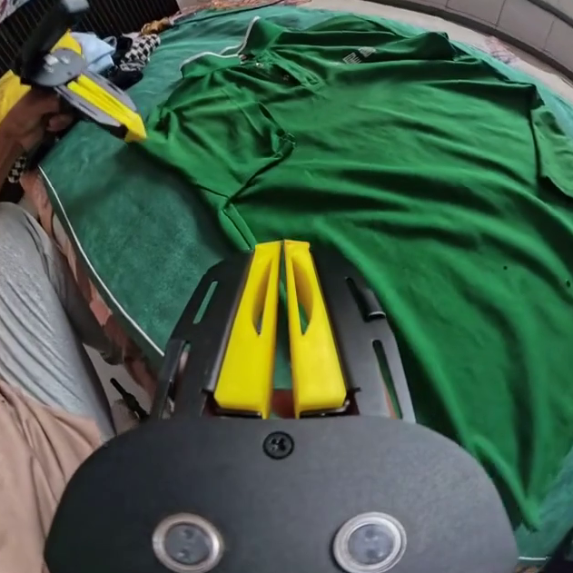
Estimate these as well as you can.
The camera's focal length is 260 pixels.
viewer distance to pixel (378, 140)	30.3 cm
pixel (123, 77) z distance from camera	46.5 cm
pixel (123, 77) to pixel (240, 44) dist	34.5 cm
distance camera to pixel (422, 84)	32.5 cm
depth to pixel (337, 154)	30.5 cm
